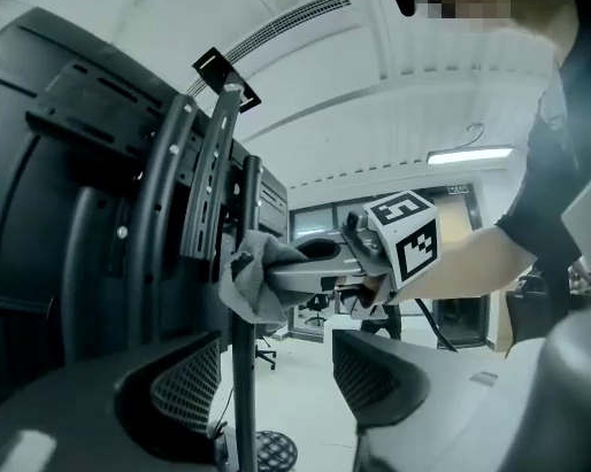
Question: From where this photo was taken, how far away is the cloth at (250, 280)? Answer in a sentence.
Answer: I'd estimate 15.3 centimeters.

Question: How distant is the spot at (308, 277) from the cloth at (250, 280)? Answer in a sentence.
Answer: That's roughly 6.0 centimeters.

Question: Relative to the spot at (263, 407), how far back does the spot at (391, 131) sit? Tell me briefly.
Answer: 81.1 centimeters.

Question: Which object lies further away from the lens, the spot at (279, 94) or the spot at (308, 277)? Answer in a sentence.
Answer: That would be the spot at (279, 94).

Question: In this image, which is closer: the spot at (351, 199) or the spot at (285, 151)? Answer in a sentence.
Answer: The spot at (285, 151) is nearer the lens.

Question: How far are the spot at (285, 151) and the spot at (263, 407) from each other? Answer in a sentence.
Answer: They're about 307.7 centimeters apart.

